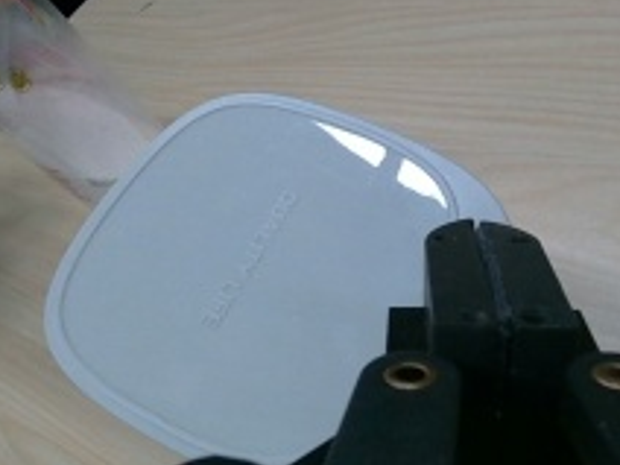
Which is the closer of the two, point <343, 89> or point <565, 396>?
(A) point <565, 396>
(B) point <343, 89>
Answer:
A
Between point <235, 89> and point <513, 349>, which is further from where the shot was taken?
(A) point <513, 349>
(B) point <235, 89>
Answer:
B
Q: distance between point <97, 150> and point <513, 349>?
(A) 0.17 m
(B) 0.35 m
(C) 0.12 m
(D) 0.25 m
Answer:
D
Distance of point <463, 83> from the lens?
(A) 0.32 m
(B) 0.71 m
(C) 0.48 m
Answer:
A
what is distance of point <97, 150> to the camera
(A) 0.29 m
(B) 0.56 m
Answer:
A
How far is it from point <343, 89> over to point <463, 83>?
(A) 0.05 m
(B) 0.08 m
(C) 0.03 m
(D) 0.12 m
Answer:
B
Could you estimate how far point <159, 65> is from the camera?
(A) 0.49 m
(B) 0.88 m
(C) 0.27 m
Answer:
A
